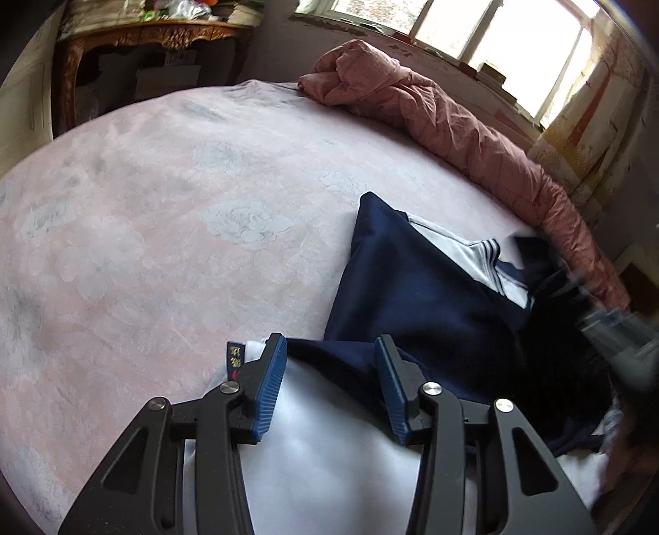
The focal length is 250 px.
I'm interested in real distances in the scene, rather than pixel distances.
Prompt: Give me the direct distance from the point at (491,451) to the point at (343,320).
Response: 0.125 m

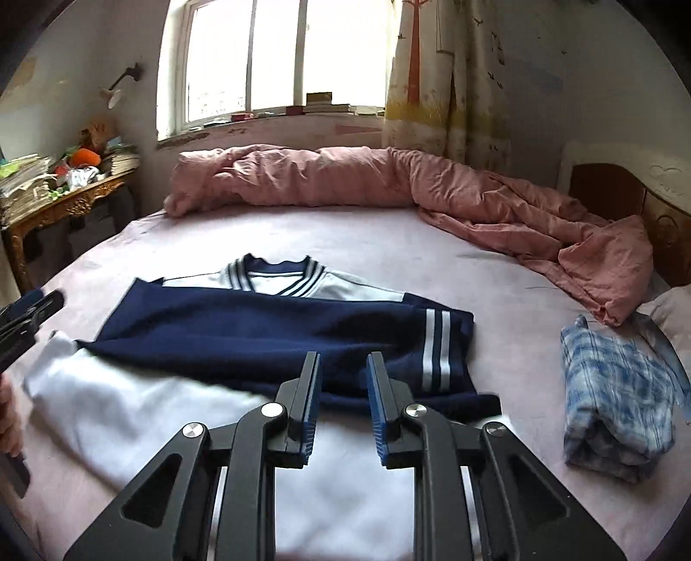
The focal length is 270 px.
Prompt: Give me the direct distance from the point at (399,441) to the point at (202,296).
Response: 0.393 m

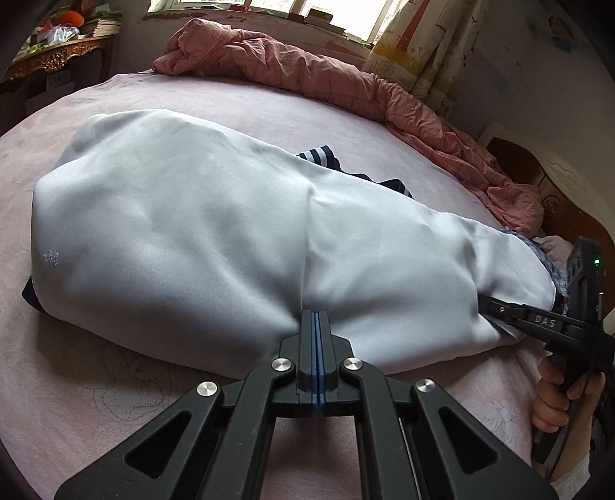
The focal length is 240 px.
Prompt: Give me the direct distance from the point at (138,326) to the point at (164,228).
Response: 0.043 m

